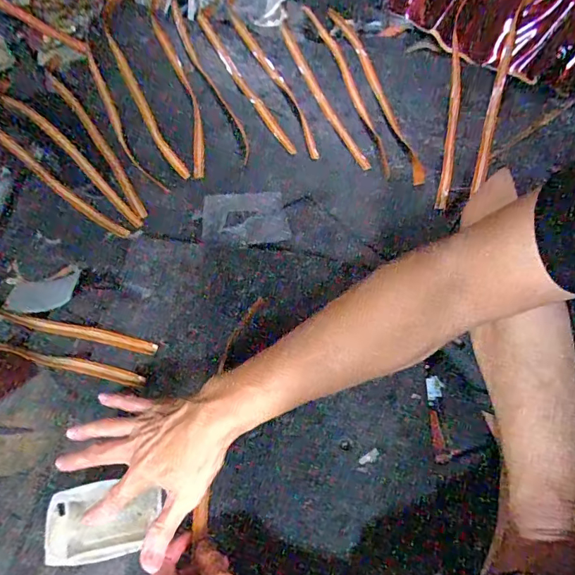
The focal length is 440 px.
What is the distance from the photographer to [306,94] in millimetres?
827

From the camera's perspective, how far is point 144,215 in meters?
0.716

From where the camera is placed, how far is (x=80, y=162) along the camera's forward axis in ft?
2.424

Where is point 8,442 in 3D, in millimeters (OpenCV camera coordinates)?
(-332, 185, 530)

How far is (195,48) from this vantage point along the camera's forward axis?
0.856m

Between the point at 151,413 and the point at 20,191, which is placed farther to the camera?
the point at 20,191

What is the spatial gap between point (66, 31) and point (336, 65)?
1.782ft

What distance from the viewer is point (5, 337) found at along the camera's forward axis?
0.602 m

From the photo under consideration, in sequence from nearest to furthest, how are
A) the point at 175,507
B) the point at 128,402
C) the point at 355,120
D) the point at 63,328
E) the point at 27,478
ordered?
the point at 175,507 < the point at 128,402 < the point at 27,478 < the point at 63,328 < the point at 355,120

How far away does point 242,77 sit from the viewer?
831 millimetres

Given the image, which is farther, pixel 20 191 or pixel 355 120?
pixel 355 120

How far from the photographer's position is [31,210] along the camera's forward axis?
69.8cm

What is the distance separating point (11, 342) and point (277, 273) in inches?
14.47

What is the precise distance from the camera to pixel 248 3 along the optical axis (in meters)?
0.984

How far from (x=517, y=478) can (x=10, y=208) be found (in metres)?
0.768

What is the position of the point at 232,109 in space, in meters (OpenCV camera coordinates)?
(-0.099, -0.321, 0.803)

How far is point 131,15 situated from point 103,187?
0.409 metres

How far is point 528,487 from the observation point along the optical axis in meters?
0.420

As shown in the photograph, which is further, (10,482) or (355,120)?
(355,120)

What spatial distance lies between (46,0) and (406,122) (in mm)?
767

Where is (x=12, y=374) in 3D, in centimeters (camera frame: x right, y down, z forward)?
(-35.5, 11.2, 57.4)

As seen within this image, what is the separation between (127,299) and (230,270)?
0.148m

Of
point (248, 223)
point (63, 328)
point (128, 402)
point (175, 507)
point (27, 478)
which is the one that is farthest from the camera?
point (248, 223)
